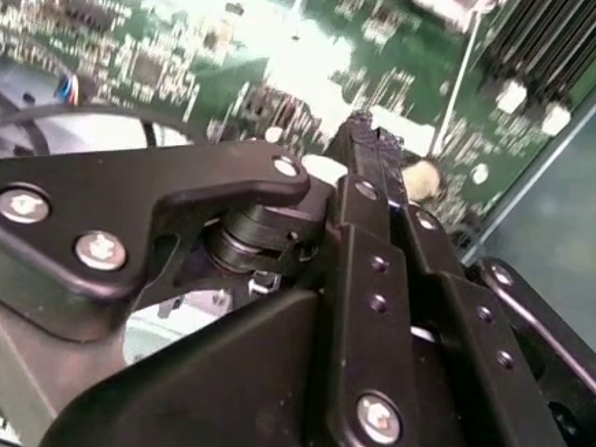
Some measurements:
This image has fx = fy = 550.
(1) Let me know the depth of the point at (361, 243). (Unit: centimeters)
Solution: about 9.6 cm
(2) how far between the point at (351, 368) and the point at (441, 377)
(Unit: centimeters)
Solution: about 2.5 cm
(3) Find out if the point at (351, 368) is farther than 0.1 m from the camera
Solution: no
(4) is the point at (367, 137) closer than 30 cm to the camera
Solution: yes
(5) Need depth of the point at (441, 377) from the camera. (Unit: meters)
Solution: about 0.086 m
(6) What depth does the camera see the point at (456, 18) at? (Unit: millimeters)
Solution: about 194 mm
